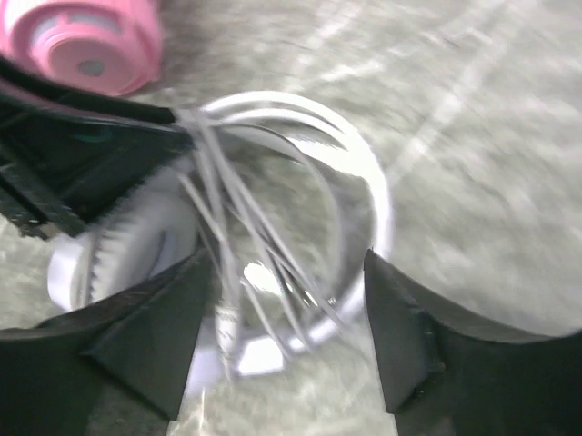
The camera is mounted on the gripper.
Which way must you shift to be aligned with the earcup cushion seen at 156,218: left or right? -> left
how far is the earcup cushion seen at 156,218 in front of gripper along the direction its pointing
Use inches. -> 2.4
